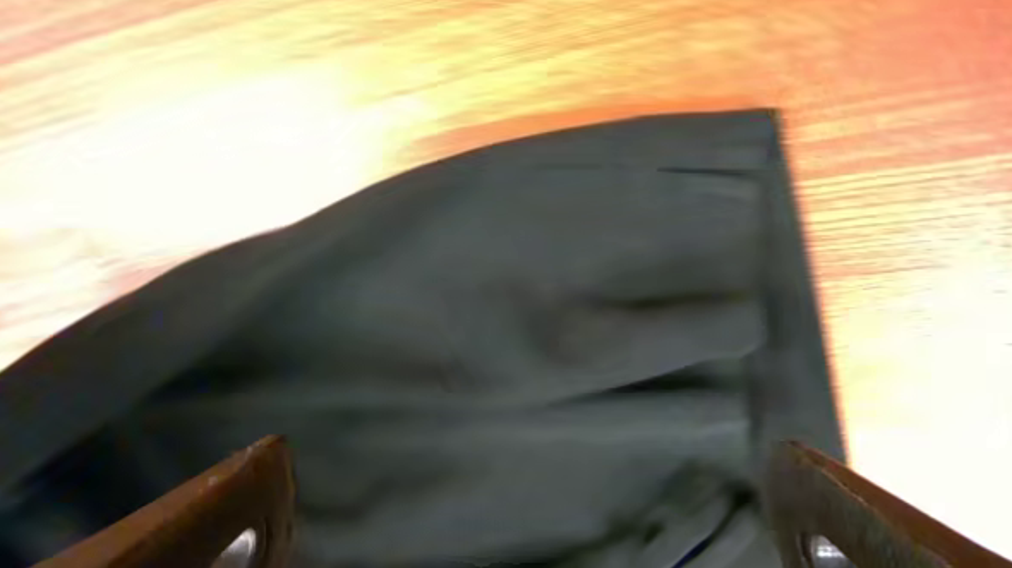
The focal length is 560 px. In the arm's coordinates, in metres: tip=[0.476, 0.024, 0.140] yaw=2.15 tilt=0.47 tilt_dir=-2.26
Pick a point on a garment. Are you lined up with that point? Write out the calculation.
Garment: pixel (518, 338)
Going straight down, the gripper lands at: (594, 346)
Offset right in the picture ≈ -0.033 m
Offset up in the picture ≈ 0.002 m
Picture right, in the arm's axes = (cos(yaw), sin(yaw)) = (cos(2.15), sin(2.15)) = (-0.547, 0.837)
Picture up, in the arm's axes = (-sin(yaw), cos(yaw)) = (-0.837, -0.547)
Move = offset right × picture right + offset up × picture up = -0.033 × (-0.547, 0.837) + 0.002 × (-0.837, -0.547) = (0.016, -0.029) m
Target = tip + move = (0.476, 0.024) + (0.016, -0.029) = (0.492, -0.005) m
Length of the move = √(0.016² + (-0.029)²) = 0.033 m
Lined up (within 0.02 m)? 0.033 ≥ 0.02, so no
